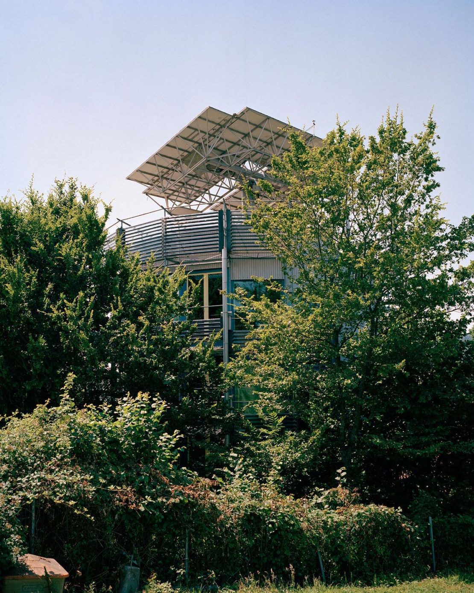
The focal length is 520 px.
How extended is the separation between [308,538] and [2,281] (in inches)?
396

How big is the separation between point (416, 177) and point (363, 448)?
767cm

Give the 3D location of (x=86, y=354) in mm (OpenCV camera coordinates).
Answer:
(-3965, 1540, 13781)

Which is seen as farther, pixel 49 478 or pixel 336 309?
pixel 336 309

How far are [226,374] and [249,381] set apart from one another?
3.36 feet

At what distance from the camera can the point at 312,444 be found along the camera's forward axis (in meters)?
13.7

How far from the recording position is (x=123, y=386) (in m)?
14.5

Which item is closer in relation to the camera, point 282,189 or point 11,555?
point 11,555

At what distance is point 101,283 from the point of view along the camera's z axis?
51.1 feet

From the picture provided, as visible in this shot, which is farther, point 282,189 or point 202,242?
point 282,189

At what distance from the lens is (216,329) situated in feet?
63.0

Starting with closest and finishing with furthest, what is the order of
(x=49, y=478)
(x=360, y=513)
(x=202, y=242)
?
1. (x=49, y=478)
2. (x=360, y=513)
3. (x=202, y=242)

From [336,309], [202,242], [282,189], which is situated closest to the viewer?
[336,309]

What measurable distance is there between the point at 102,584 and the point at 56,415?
117 inches

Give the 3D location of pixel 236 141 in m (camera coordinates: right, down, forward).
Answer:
(-0.01, -6.59, 22.14)

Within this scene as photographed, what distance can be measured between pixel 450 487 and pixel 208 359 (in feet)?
25.2

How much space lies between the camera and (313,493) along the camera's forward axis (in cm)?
1312

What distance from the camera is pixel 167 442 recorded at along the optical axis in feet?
32.7

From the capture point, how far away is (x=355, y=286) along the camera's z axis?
1359 cm

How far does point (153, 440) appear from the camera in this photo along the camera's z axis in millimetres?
9648

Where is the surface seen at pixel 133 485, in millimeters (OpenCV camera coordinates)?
(-1774, 3223, 8898)

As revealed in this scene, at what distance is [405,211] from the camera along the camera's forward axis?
1447cm

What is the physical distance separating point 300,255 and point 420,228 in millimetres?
3378
